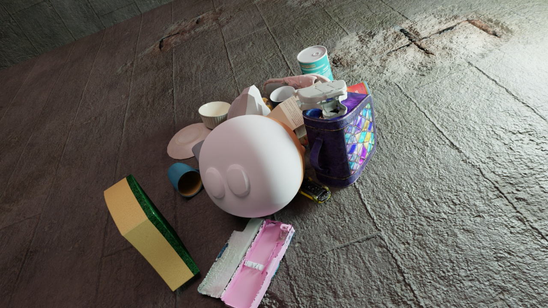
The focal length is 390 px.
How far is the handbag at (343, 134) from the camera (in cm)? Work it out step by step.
Edge pixels: (348, 92), (348, 186)
Actual size ≈ 24.4 cm
Apparent size = 186 - 92 = 94 px
Distance = focal length × actual size / apparent size = 390 × 24.4 / 94 = 101.2 cm
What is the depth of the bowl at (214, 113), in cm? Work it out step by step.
Edge pixels: (198, 111), (228, 111)
Actual size ≈ 10.6 cm
Apparent size = 228 - 198 = 30 px
Distance = focal length × actual size / apparent size = 390 × 10.6 / 30 = 137.8 cm
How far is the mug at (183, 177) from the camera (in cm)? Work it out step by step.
Edge pixels: (168, 178), (201, 178)
Actual size ≈ 9.9 cm
Apparent size = 201 - 168 = 33 px
Distance = focal length × actual size / apparent size = 390 × 9.9 / 33 = 117.0 cm
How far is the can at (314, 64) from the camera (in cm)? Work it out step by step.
Edge pixels: (297, 61), (329, 61)
Actual size ≈ 10.6 cm
Apparent size = 329 - 297 = 32 px
Distance = focal length × actual size / apparent size = 390 × 10.6 / 32 = 129.2 cm
